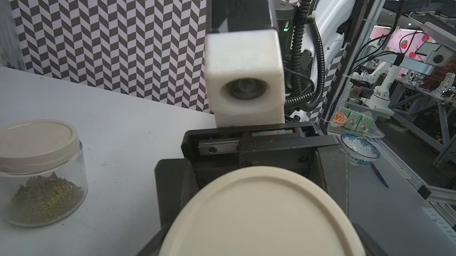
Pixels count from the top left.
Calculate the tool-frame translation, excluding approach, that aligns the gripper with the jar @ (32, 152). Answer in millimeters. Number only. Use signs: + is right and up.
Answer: [-237, -44]
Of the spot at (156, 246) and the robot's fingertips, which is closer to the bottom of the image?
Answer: the spot at (156, 246)
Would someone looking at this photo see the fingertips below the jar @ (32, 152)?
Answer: yes
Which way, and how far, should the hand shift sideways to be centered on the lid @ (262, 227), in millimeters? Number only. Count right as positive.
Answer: 5
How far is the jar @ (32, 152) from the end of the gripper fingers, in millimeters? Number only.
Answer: 267
